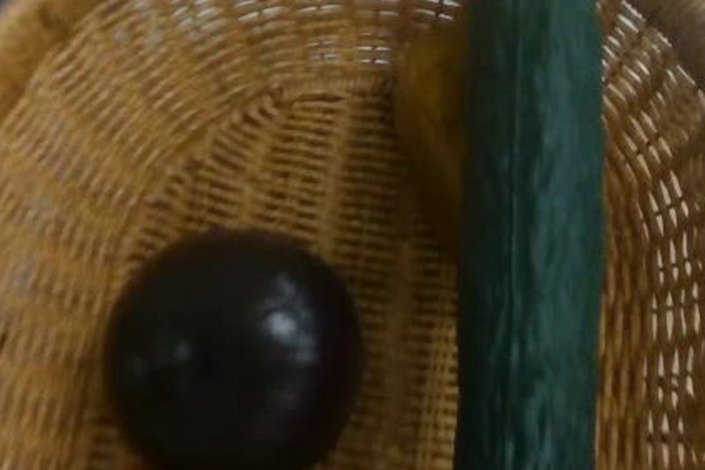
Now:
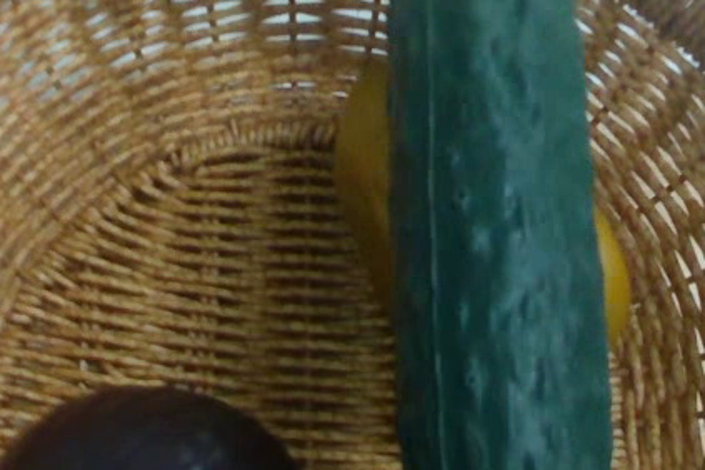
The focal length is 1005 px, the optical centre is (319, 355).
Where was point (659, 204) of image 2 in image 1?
[640, 155]
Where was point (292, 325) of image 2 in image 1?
[353, 223]
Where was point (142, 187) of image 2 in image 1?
[250, 113]
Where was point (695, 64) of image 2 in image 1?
[670, 44]
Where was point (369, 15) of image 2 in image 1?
[436, 0]
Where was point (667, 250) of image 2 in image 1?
[642, 191]
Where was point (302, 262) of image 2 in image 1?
[366, 178]
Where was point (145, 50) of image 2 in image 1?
[266, 11]
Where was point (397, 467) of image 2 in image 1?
[420, 336]
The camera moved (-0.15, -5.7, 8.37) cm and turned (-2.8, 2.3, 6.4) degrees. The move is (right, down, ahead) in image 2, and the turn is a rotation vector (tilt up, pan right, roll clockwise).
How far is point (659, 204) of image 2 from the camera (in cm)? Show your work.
In image 1: (640, 155)
Lens distortion: small
With the camera's turn undone = (640, 155) rotated by (2.8, -2.3, -6.4) degrees = (573, 74)
Parallax in y = 74 − 204 = -130 px
Pixels from centre = 74 − 355 = -281 px
Depth = (focal length × move down − pixels from centre × move ahead) / parallax = (1005 × (-5.7) − (-281) × 8.37) / (-130) = (-5728.5 − (-2351.97)) / (-130) = -3376.53 / (-130) = 26.0 cm
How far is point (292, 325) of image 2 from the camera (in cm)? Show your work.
In image 1: (353, 223)
Lens distortion: small
With the camera's turn undone = (353, 223) rotated by (2.8, -2.3, -6.4) degrees = (295, 172)
Parallax in y = 172 − 325 = -153 px
Pixels from centre = 172 − 355 = -183 px
Depth = (focal length × move down − pixels from centre × move ahead) / parallax = (1005 × (-5.7) − (-183) × 8.37) / (-153) = (-5728.5 − (-1531.71)) / (-153) = -4196.79 / (-153) = 27.4 cm
